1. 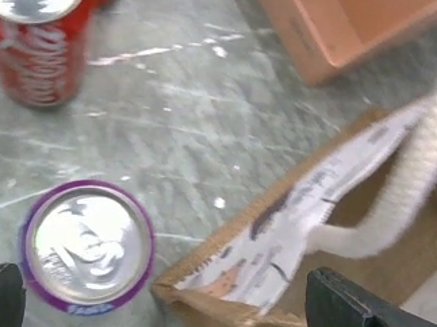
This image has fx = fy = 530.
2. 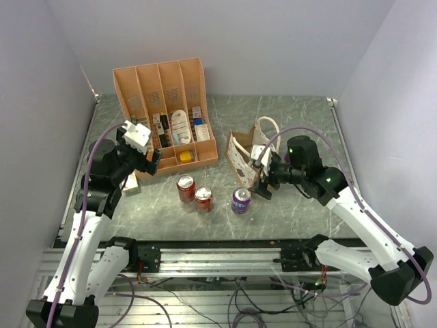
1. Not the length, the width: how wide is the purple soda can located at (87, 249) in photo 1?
6.3 cm
